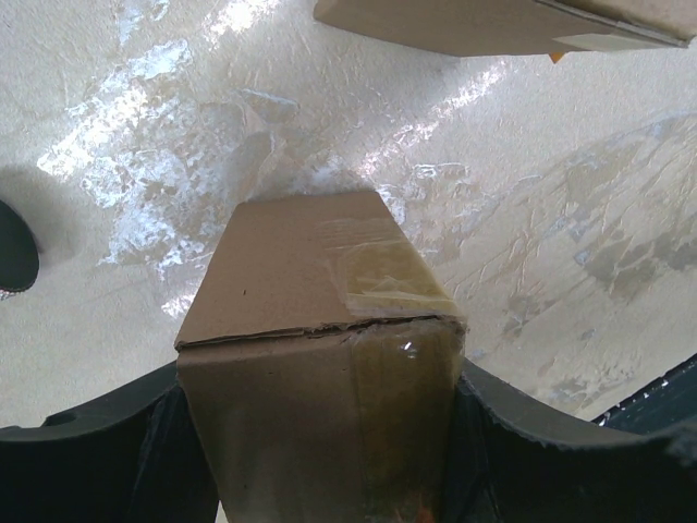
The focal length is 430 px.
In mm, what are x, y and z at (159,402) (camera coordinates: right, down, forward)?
(-37, 26, 79)

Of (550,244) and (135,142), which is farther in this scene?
(550,244)

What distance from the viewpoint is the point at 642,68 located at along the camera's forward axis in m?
0.185

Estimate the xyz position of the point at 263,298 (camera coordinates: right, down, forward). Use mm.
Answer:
(-22, 8, 103)

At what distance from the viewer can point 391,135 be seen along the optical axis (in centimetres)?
17.7

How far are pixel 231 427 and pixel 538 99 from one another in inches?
6.89

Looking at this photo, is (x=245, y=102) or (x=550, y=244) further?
(x=550, y=244)

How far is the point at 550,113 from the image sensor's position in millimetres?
186

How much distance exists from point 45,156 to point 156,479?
0.139 metres

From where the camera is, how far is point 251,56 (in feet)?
0.507

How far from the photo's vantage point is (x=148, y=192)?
16.8 cm

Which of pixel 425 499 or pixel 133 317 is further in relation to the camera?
pixel 133 317

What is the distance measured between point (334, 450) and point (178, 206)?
0.394ft

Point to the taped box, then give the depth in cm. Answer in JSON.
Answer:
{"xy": [321, 360], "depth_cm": 8.9}

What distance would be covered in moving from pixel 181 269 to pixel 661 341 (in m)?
0.282

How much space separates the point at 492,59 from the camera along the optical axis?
0.171 m

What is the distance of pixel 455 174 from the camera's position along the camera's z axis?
0.189 metres

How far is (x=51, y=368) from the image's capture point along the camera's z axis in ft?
0.628
